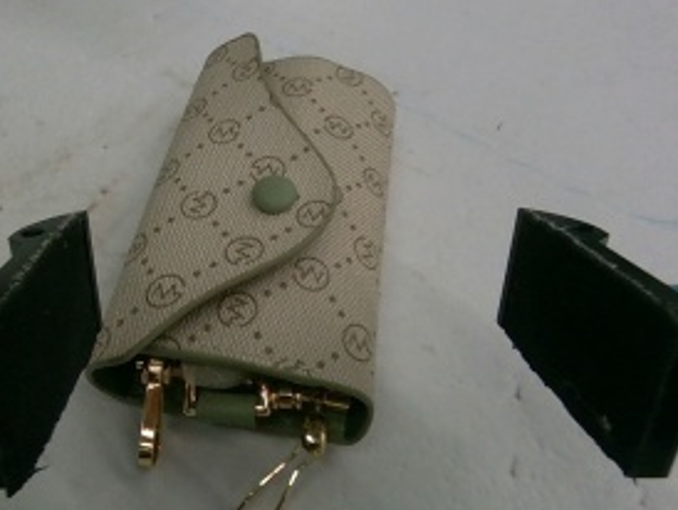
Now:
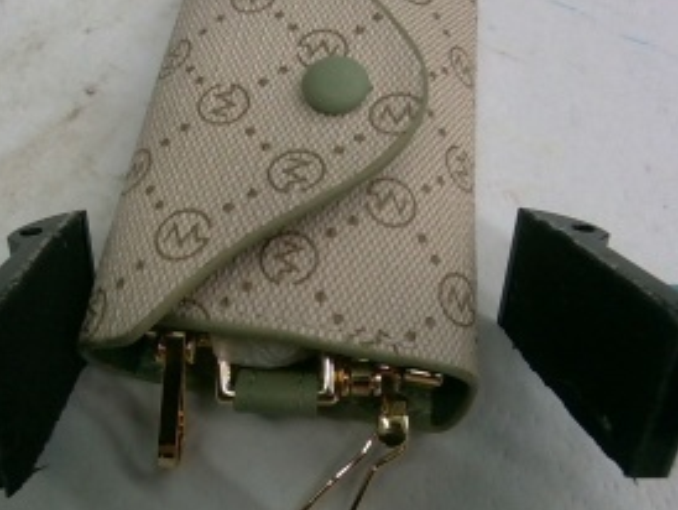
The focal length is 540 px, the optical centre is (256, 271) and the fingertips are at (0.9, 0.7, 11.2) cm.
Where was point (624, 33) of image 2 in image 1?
[511, 157]
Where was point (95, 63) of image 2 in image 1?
[109, 170]
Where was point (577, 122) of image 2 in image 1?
[471, 222]
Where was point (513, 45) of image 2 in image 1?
[426, 165]
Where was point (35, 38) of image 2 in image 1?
[65, 151]
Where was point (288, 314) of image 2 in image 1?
[234, 346]
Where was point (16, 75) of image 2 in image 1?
[49, 178]
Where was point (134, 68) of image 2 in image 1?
[138, 175]
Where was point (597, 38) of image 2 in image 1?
[490, 161]
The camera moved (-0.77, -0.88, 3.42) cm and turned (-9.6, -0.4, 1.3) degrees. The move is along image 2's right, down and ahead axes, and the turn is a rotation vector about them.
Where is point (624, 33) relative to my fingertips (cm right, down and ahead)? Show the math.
Match in image 1: (511, 157)
Lens distortion: small
Corrected for the turn = (511, 157) rotated by (9.6, 0.4, -1.3) degrees = (525, 51)
Parallax in x = 525 - 624 = -99 px
Pixels from centre = 525 - 256 = 269 px
Depth = (focal length * move right - pixels from centre * move ahead) / parallax = (540 * (-0.77) - 269 * 3.42) / (-99) = (-415.8 - 919.98) / (-99) = -1335.78 / (-99) = 13.5 cm
Right of the camera = (x - centre x) * depth / focal length = (624 - 256) * 13.5 / 540 = 9.2 cm
Down from the camera = (y - centre y) * depth / focal length = (33 - 271) * 13.5 / 540 = -6.0 cm
Offset = (right, down, depth) - fingertips = (9.2, -6.0, 13.5) - (0.9, 0.7, 11.2) = (8.3, -6.7, 2.3) cm
Between the fingers? no
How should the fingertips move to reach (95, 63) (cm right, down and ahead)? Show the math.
Match in image 1: (109, 170)
Lens distortion: small, but the parallax is too slight for a reliable depth
Depth ≈ 12.5 cm
Right of the camera = (x - centre x) * depth / focal length = (95 - 256) * 12.5 / 540 = -3.7 cm
Down from the camera = (y - centre y) * depth / focal length = (63 - 271) * 12.5 / 540 = -4.8 cm
Offset = (right, down, depth) - fingertips = (-3.7, -4.8, 12.5) - (0.9, 0.7, 11.2) = (-4.6, -5.5, 1.3) cm
Between the fingers? no
